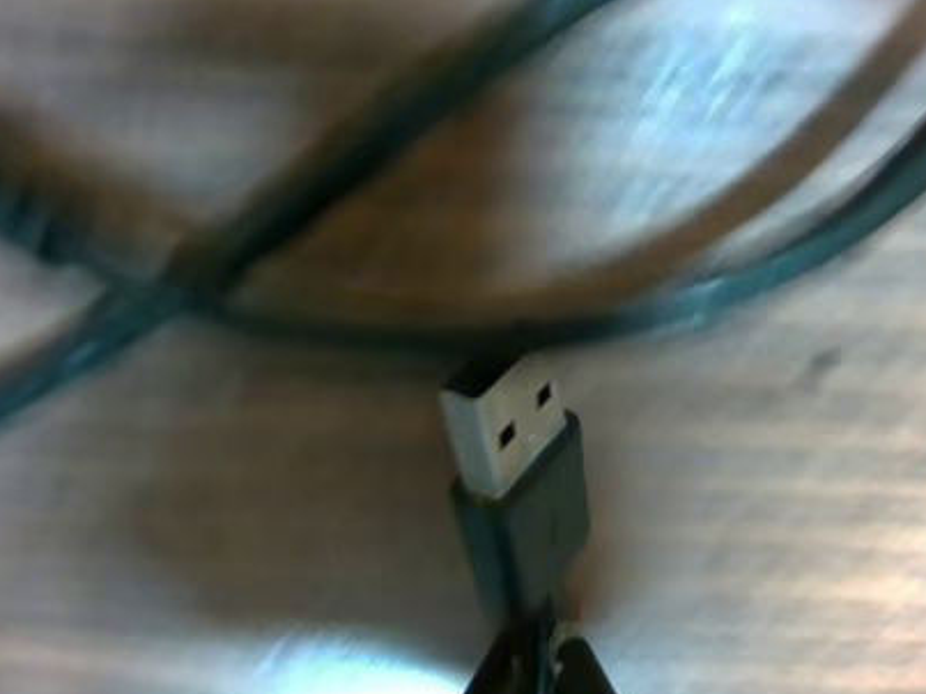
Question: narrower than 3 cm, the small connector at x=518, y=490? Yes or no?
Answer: Yes

